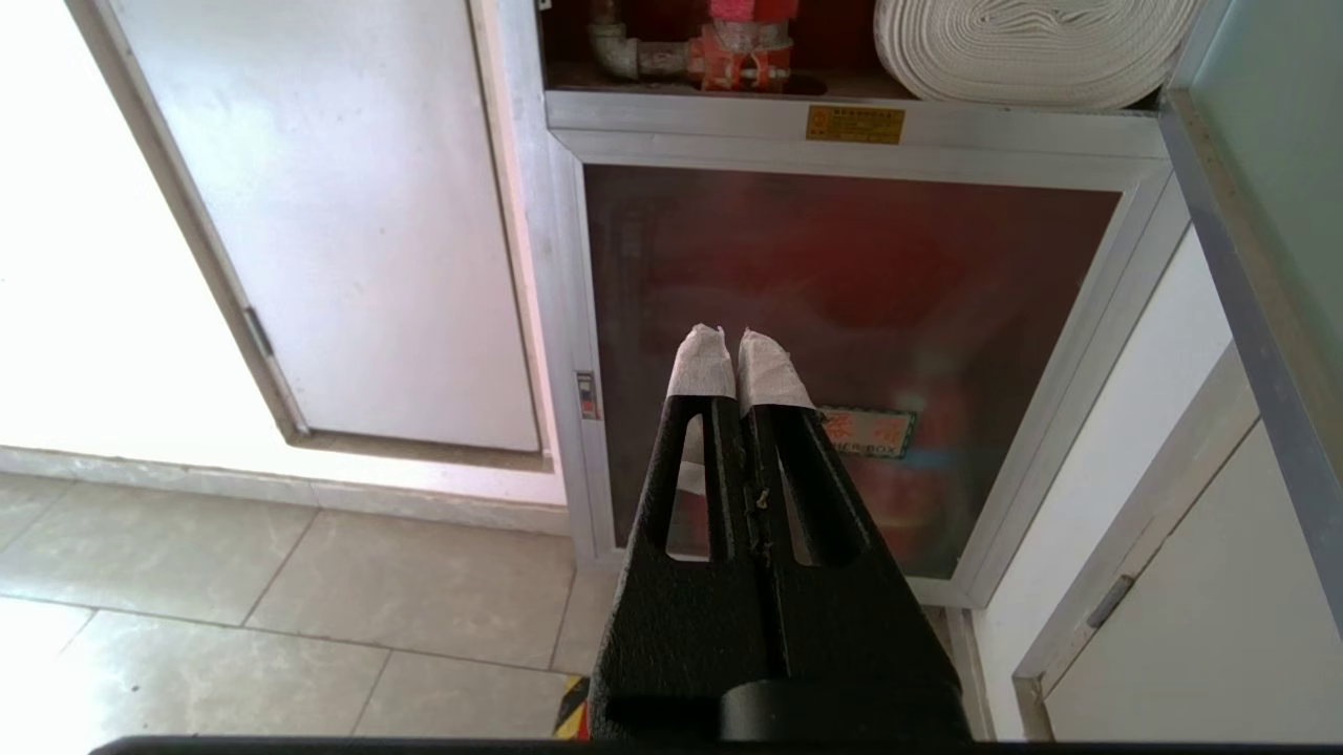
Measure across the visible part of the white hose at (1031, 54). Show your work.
Actual size ≈ 26.2 cm
Edges: (879, 54), (1176, 54)
Size in pixels = 1176 - 879 = 297 px
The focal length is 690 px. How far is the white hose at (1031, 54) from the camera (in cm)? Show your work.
Distance from the camera = focal length * actual size / size in pixels = 690 * 26.2 / 297 = 60.9 cm
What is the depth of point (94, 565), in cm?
140.8
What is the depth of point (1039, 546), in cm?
95.3
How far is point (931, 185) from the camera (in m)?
0.703
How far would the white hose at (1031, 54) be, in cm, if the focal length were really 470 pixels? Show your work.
Distance from the camera = focal length * actual size / size in pixels = 470 * 26.2 / 297 = 41.5 cm
